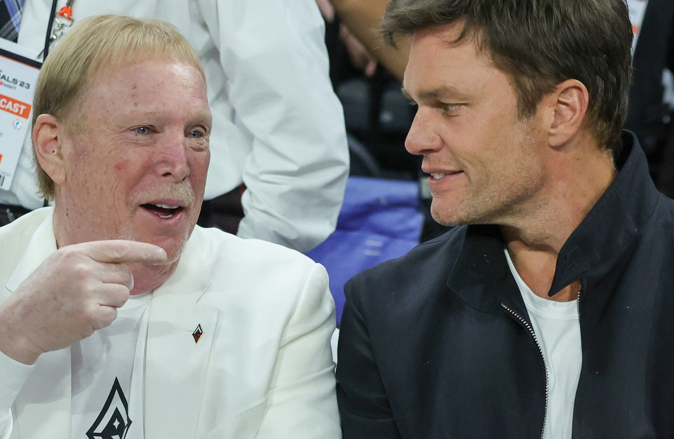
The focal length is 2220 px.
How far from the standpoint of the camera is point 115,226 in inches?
152

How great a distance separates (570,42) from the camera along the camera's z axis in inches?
150

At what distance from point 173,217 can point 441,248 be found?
549mm

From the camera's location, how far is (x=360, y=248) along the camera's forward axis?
608 cm

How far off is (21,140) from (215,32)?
1.71 ft

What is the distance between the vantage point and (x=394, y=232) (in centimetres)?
625

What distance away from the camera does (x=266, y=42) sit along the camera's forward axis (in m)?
5.07

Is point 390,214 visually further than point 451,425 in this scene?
Yes

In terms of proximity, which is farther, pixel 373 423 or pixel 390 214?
pixel 390 214

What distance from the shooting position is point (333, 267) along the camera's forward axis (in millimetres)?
5909

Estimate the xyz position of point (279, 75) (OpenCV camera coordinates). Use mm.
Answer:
(-134, -332, 5129)

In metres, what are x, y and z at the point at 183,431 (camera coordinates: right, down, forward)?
(-0.26, 0.36, 3.80)

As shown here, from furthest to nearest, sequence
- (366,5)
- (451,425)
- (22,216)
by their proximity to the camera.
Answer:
(366,5)
(22,216)
(451,425)

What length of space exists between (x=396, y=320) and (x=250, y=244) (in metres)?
0.44

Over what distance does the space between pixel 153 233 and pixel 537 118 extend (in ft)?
2.29

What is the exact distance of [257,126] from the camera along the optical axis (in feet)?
17.1

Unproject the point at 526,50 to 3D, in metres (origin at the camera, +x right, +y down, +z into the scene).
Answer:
(0.32, -0.29, 3.77)

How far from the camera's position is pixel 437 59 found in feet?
12.7

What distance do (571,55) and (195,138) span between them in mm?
679

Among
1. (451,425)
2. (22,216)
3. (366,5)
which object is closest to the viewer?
(451,425)

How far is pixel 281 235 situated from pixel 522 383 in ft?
5.45

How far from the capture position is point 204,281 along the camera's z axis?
401cm
